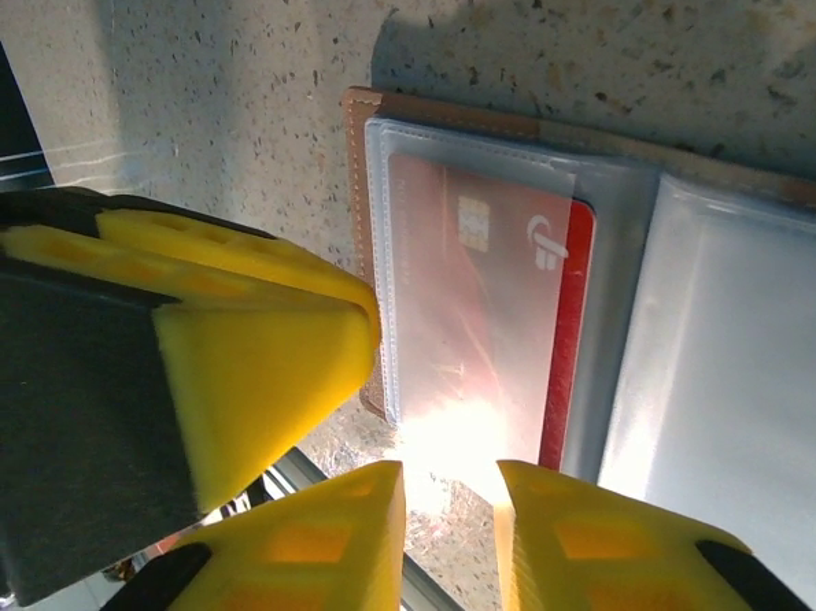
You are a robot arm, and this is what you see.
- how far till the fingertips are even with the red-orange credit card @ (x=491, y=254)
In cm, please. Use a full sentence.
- Projected onto the approach axis, the distance from the fingertips to the red-orange credit card @ (x=491, y=254) comes to 3.4 centimetres.
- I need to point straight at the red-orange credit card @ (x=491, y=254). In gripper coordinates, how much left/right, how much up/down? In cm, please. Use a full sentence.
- The sideways and vertical offset from the gripper's axis to the red-orange credit card @ (x=491, y=254) is 0.9 centimetres to the right and 2.9 centimetres up.
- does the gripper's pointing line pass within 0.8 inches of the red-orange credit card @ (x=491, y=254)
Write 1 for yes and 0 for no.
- 0
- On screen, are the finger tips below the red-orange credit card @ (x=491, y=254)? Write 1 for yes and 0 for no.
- 1.
